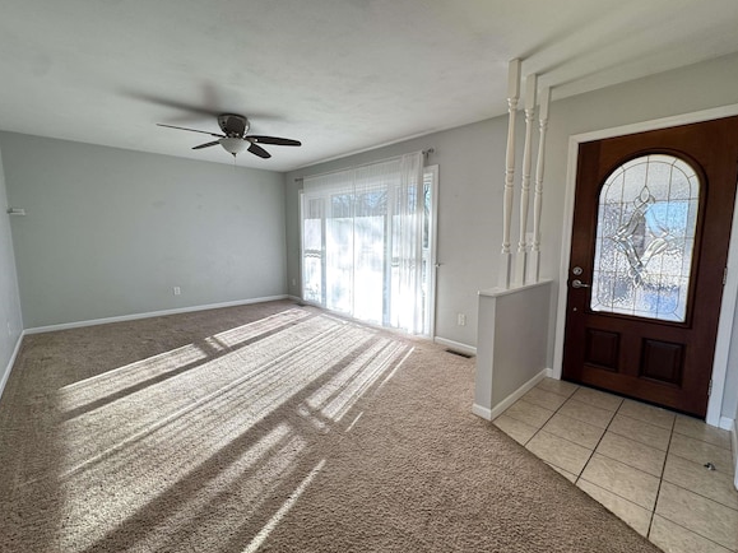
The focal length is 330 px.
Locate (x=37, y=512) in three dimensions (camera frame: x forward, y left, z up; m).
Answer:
(1.59, 1.53, -1.09)

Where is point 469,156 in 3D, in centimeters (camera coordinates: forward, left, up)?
(347, -107, 127)

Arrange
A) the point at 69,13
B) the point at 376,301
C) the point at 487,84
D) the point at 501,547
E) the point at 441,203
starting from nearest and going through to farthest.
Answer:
the point at 501,547 < the point at 69,13 < the point at 487,84 < the point at 441,203 < the point at 376,301

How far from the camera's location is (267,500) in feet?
5.34

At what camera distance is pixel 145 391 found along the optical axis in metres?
2.76

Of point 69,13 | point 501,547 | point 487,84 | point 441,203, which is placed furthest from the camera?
point 441,203

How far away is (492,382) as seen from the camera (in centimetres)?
230

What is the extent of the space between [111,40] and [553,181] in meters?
3.35

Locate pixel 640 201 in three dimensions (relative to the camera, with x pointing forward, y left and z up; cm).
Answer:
(244, -206, 56)

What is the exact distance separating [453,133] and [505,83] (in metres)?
1.05

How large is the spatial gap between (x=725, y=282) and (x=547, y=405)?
1.43m

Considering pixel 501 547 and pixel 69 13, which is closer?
pixel 501 547

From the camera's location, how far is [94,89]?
2834 mm

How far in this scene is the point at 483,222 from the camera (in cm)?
340

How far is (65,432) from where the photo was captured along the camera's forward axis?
2216 millimetres

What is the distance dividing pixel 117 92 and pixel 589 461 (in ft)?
14.4

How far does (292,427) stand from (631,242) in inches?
112

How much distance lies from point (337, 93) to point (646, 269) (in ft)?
9.31

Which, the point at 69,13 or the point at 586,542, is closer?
the point at 586,542

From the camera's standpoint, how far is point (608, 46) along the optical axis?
2.04m

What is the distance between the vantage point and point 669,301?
7.73 ft

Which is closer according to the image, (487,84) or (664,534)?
(664,534)

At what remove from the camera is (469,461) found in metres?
1.88
